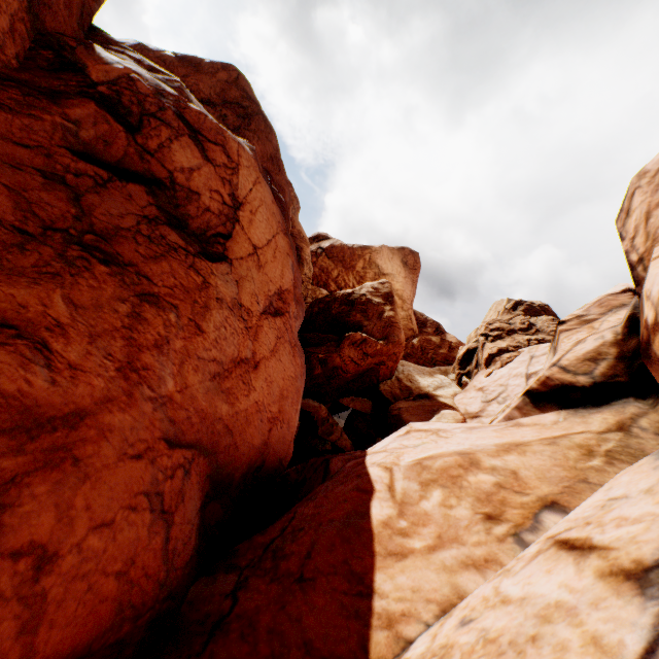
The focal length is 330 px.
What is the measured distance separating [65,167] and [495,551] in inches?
472

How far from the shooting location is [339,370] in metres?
28.7

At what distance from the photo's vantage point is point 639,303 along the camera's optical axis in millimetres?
6750

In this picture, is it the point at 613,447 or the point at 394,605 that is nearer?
the point at 394,605

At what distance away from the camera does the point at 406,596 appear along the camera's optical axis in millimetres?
5223

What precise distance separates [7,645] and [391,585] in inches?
195

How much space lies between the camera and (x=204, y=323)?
861 cm

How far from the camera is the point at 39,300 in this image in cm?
510

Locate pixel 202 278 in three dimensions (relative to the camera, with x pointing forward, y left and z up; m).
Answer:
(9.21, 3.55, 1.42)

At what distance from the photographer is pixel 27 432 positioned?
4.06m

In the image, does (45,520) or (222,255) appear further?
(222,255)

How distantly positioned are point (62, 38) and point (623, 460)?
17.6 metres

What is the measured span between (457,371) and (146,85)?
33253mm

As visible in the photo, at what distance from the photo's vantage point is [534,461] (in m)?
6.74

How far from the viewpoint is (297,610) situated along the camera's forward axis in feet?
18.1

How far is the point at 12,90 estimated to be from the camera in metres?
7.78

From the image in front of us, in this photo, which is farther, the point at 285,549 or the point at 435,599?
the point at 285,549

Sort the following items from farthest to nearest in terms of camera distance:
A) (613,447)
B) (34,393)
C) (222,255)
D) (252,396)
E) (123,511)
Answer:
(222,255)
(252,396)
(613,447)
(123,511)
(34,393)

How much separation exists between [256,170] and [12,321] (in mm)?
11206

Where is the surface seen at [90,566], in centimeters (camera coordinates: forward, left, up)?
(436, 316, -314)

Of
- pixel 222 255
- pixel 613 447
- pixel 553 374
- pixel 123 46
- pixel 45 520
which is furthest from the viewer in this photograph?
pixel 123 46

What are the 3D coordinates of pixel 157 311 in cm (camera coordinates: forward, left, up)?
(726, 380, 40)

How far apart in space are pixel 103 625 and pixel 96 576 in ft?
3.52
